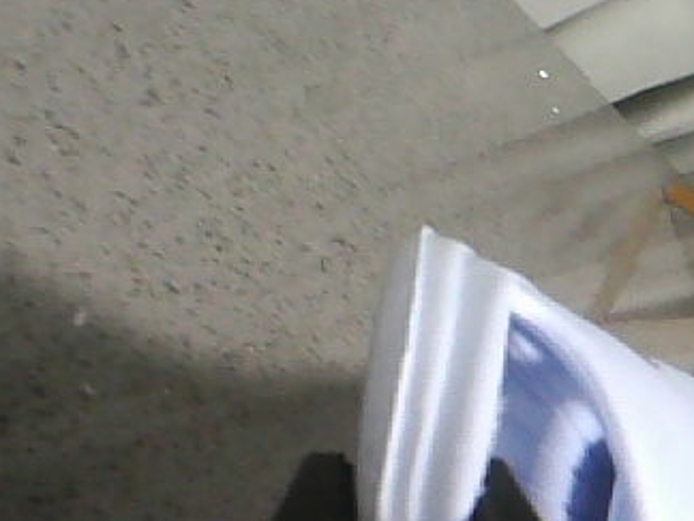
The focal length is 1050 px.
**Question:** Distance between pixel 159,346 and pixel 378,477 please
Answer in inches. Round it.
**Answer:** 8 in.

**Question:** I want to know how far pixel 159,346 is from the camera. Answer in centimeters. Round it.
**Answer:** 30 cm.

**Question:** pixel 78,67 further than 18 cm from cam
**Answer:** Yes.

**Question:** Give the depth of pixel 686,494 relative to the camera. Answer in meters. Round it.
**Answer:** 0.14 m.

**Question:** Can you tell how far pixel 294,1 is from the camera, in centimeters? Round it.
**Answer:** 43 cm.

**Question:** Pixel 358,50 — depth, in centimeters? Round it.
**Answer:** 47 cm.

